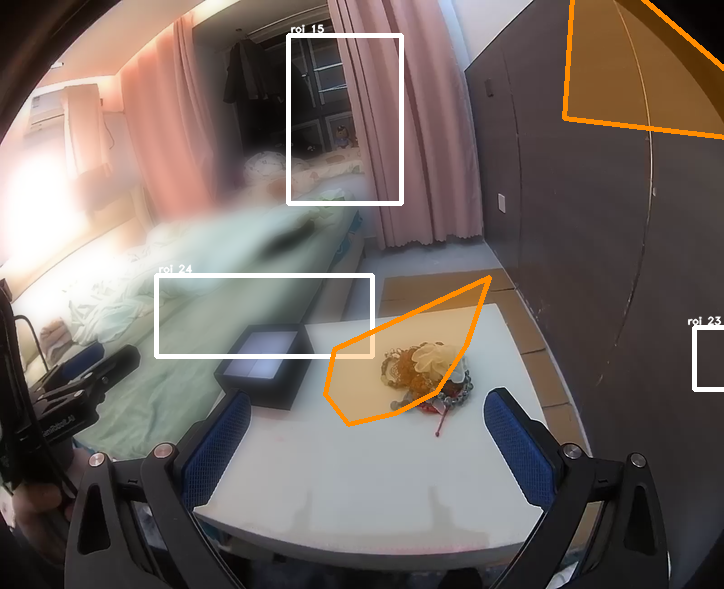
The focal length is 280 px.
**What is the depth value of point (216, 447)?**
7.3 cm from the camera.

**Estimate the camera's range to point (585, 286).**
Approximately 60.5 cm.

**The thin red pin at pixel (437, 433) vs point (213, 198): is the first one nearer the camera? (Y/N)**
Y.

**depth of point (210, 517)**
Somewhere near 21.1 cm.

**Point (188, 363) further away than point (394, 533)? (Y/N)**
Y.

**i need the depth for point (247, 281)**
76.2 cm.

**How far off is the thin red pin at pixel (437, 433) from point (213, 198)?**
They're about 212.6 cm apart.

